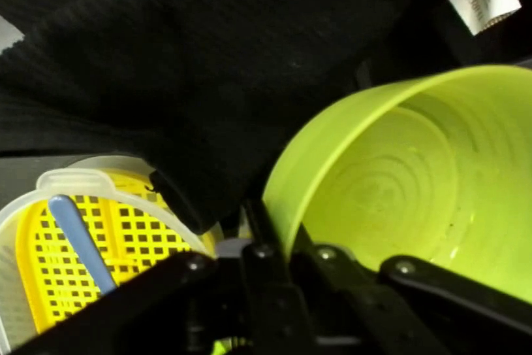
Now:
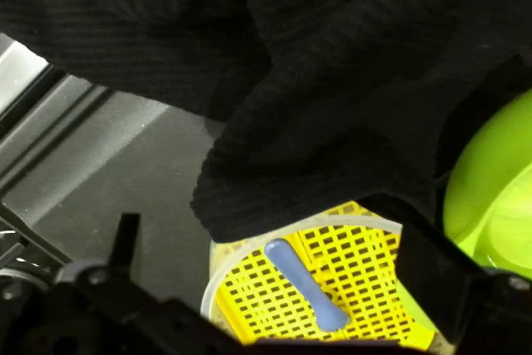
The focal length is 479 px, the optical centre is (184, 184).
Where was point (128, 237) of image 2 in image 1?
on the gripper
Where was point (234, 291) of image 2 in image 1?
[42, 259]
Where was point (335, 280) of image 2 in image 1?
hidden
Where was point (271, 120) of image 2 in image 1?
[58, 46]
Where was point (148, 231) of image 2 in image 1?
out of view
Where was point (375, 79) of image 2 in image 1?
[176, 51]
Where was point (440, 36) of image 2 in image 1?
[240, 26]
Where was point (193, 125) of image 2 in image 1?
hidden
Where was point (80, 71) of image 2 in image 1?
out of view
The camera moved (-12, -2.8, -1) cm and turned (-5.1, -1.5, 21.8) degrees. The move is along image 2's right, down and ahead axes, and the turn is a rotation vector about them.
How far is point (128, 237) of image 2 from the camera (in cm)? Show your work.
Match in image 1: it moves with the camera, so can't triangulate
Depth ≈ 13.6 cm
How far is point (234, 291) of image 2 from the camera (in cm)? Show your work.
Match in image 1: (42, 259)
Lens distortion: small
Corrected for the turn = (42, 259) rotated by (5.1, 1.5, -21.8) degrees = (86, 260)
Shift in x = 86 - 234 = -148 px
Pixels from centre = 86 - 184 = -98 px
Depth = (focal length * move right - pixels from centre * move ahead) / shift = (479 * (-12) - (-98) * (-1)) / (-148) = (-5748 - 98) / (-148) = -5846 / (-148) = 39.5 cm
